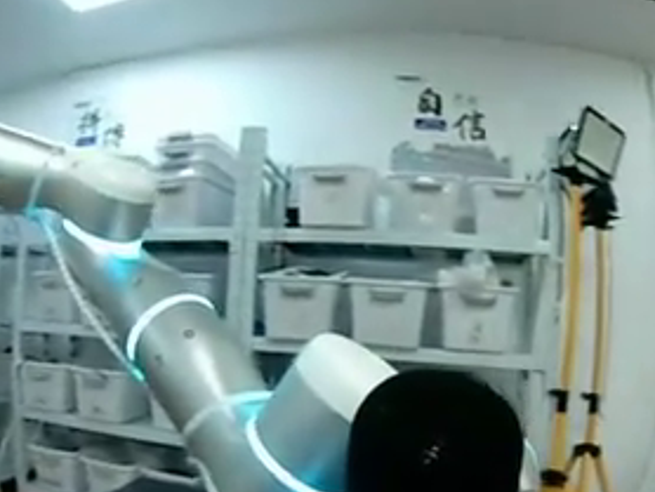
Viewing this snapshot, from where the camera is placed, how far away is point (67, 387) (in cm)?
188.3

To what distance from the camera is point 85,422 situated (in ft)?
5.992

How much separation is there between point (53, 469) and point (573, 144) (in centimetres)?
246.5

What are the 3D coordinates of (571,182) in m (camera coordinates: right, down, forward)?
(0.840, -0.256, 1.584)

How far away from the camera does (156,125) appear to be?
2675 millimetres

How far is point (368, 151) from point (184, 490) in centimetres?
200.9

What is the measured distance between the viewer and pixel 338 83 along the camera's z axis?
8.218 ft

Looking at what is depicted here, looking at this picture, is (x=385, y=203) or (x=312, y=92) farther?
(x=312, y=92)

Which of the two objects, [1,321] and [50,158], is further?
[1,321]

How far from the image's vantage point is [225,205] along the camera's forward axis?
208.6 centimetres

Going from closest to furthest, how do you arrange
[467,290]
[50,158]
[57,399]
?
[50,158], [467,290], [57,399]

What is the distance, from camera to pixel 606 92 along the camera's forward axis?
2258 mm

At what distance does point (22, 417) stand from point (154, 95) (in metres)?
1.899

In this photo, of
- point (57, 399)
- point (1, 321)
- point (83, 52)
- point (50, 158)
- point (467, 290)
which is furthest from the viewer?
point (83, 52)

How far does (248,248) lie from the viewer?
1850 mm

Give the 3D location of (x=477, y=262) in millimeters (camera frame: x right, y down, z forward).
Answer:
(490, 41, 1588)

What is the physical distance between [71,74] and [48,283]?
5.319ft

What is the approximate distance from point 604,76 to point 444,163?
3.525 feet

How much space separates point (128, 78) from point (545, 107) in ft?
7.675

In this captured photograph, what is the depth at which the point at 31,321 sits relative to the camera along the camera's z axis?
203.3 cm

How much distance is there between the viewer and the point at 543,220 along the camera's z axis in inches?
69.80

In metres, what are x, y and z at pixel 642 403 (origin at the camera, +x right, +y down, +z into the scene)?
(1.516, 0.664, 1.941)

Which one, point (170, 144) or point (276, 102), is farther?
point (276, 102)
